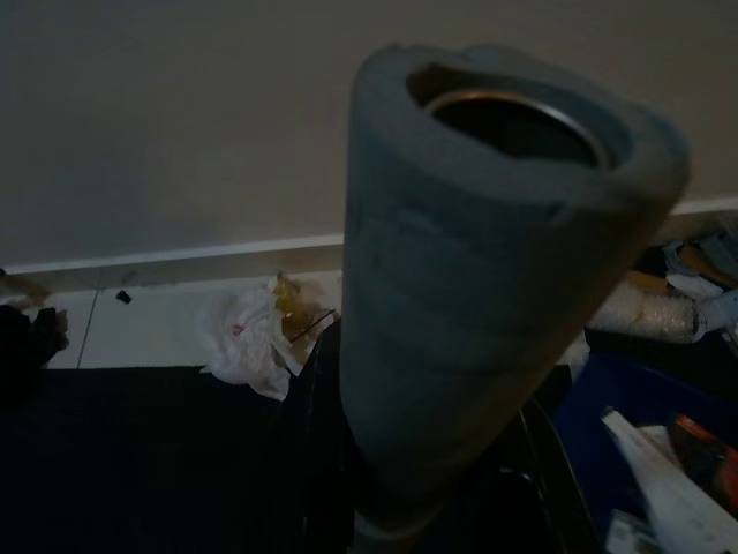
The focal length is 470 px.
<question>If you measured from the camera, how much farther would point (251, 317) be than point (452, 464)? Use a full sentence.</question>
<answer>The depth of point (251, 317) minus the depth of point (452, 464) comes out to 57 cm.</answer>
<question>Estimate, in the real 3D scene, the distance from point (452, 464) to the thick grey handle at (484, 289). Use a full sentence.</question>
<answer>The distance of point (452, 464) from the thick grey handle at (484, 289) is about 3 cm.</answer>
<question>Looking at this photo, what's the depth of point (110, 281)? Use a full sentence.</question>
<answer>Looking through the camera, point (110, 281) is about 73 cm away.</answer>
